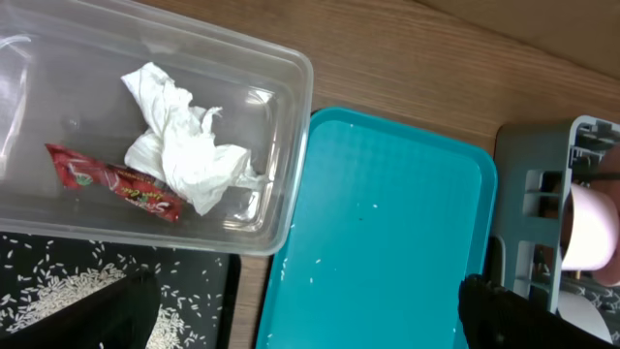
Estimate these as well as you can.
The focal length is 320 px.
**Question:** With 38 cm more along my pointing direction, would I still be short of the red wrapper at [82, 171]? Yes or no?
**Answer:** no

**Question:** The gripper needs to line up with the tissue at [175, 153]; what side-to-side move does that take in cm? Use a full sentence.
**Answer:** The left/right displacement of the tissue at [175, 153] relative to the tool tip is 13.1 cm to the left.

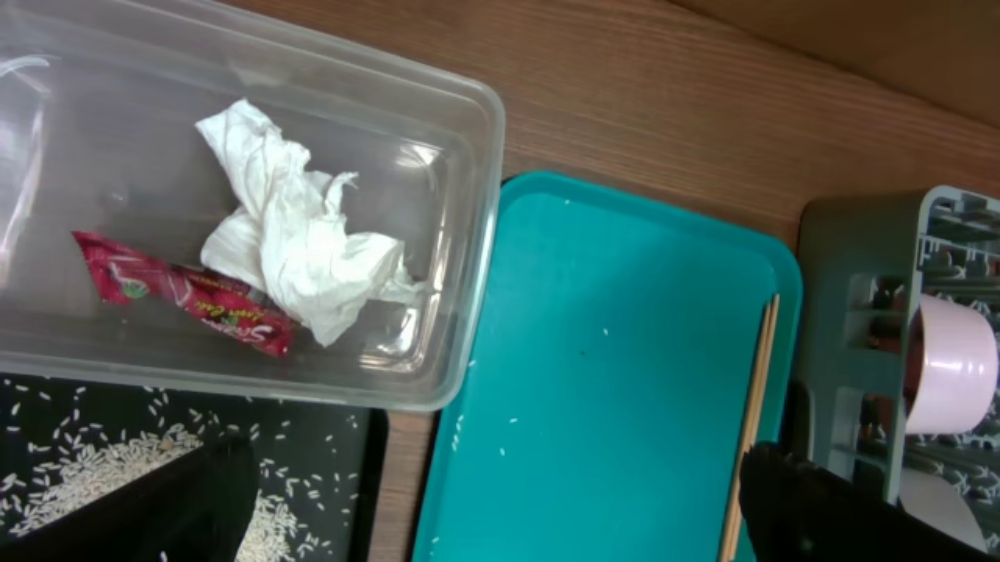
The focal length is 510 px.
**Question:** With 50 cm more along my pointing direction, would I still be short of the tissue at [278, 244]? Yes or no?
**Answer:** no

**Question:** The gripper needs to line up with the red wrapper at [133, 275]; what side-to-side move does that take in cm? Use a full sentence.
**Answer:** The left/right displacement of the red wrapper at [133, 275] relative to the tool tip is 22.1 cm to the left.

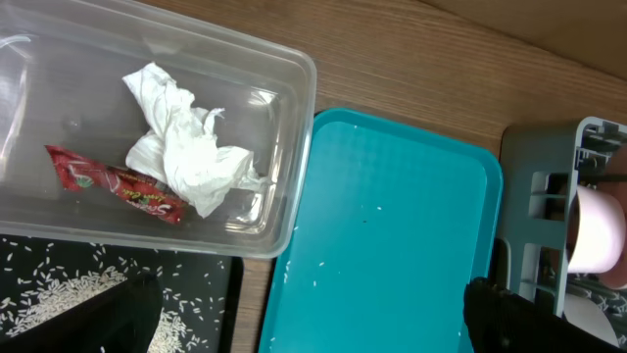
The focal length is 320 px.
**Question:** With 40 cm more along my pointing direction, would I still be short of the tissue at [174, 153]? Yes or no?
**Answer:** no

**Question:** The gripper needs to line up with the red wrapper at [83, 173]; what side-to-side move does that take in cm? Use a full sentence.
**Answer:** The left/right displacement of the red wrapper at [83, 173] relative to the tool tip is 22.1 cm to the left.

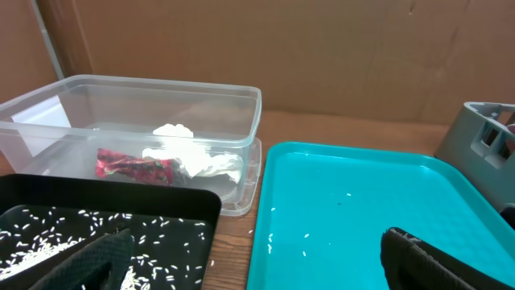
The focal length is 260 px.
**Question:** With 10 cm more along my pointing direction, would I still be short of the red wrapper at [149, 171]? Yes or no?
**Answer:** yes

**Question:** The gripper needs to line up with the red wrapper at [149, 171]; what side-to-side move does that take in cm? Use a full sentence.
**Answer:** The left/right displacement of the red wrapper at [149, 171] relative to the tool tip is 13.5 cm to the left.

